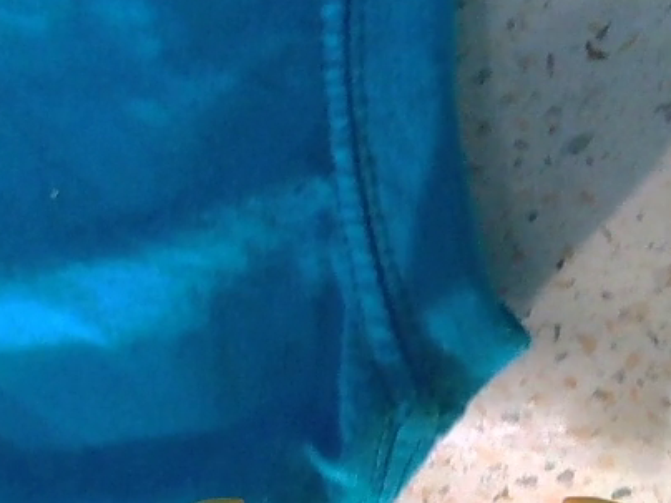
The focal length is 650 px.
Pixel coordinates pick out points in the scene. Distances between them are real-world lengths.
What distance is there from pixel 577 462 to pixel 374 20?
77 millimetres

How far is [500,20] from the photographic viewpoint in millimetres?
93

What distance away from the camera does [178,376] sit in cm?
11.5

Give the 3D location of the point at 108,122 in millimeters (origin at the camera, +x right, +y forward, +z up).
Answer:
(-37, 112, 21)

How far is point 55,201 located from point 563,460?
0.10m

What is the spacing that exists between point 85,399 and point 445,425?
0.223ft

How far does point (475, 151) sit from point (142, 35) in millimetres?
56

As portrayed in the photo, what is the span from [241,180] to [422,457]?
0.170ft

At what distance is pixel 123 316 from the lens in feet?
0.38

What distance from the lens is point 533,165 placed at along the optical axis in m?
0.10

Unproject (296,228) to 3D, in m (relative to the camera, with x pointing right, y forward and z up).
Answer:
(-0.006, 0.102, 0.003)

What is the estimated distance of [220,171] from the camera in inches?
4.15

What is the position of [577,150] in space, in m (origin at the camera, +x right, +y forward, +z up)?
(0.035, 0.093, 0.015)

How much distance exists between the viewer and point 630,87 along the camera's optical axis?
89 millimetres

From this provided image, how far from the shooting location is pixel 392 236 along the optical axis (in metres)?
0.09

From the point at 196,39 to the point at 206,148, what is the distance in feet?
0.06

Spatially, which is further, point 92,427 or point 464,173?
point 92,427

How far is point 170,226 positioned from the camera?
109mm

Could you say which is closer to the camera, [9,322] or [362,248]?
[362,248]

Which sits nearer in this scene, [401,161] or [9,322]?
[401,161]

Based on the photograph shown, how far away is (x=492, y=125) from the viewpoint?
0.10 m
